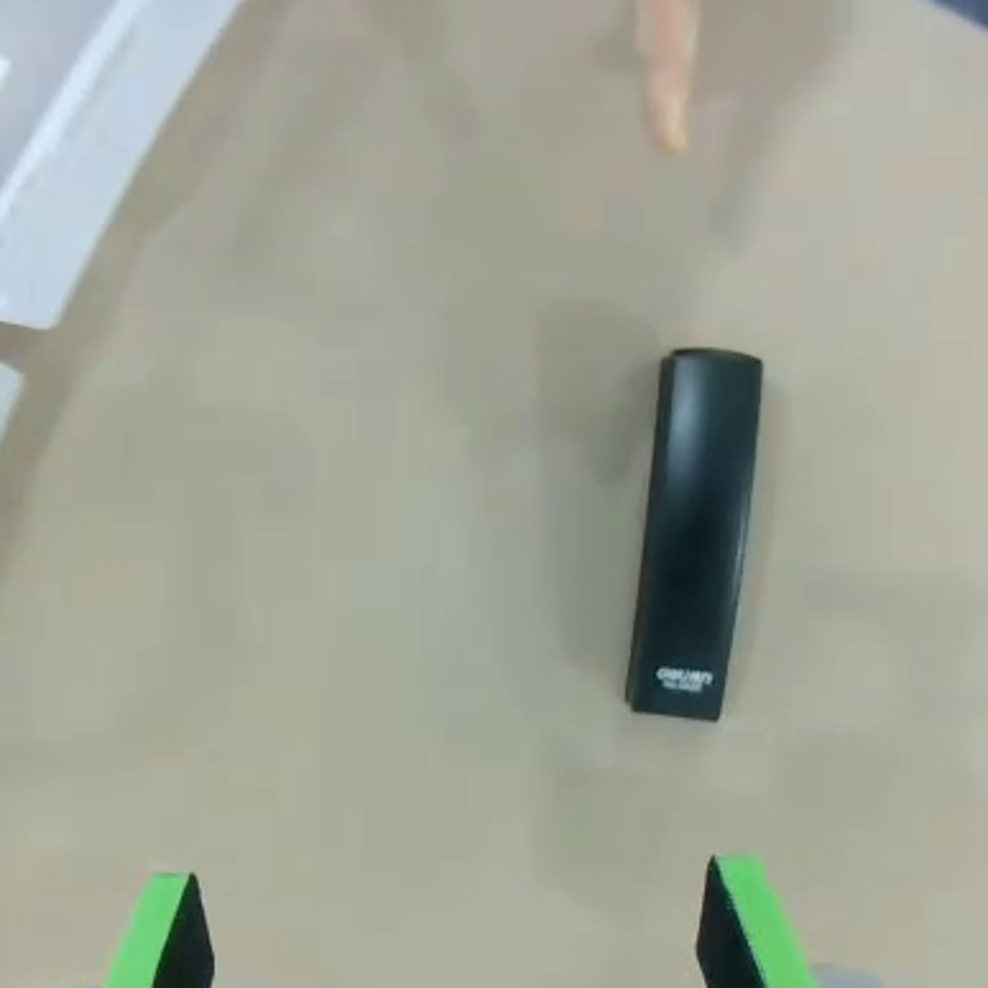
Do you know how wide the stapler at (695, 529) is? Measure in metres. 0.031 m
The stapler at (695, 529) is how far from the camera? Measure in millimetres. 262 mm
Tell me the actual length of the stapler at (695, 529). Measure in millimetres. 110 mm
